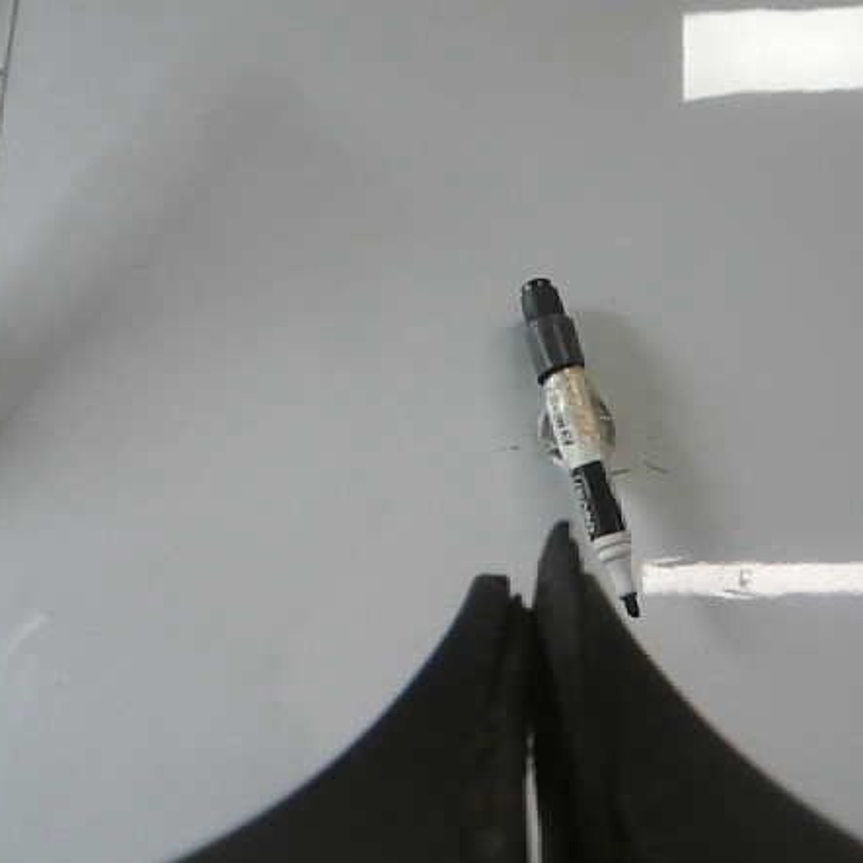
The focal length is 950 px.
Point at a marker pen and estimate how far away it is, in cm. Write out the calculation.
Pixel: (558, 355)
Edges: (535, 279), (631, 616)
Span in the image = sqrt((631 - 535)**2 + (616 - 279)**2) = 350 px
True span ~ 13.6 cm
Depth = focal length * true span / span in the image = 950 * 13.6 / 350 = 36.9 cm
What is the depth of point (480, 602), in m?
0.116
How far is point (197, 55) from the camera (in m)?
0.434
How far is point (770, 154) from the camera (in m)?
0.414
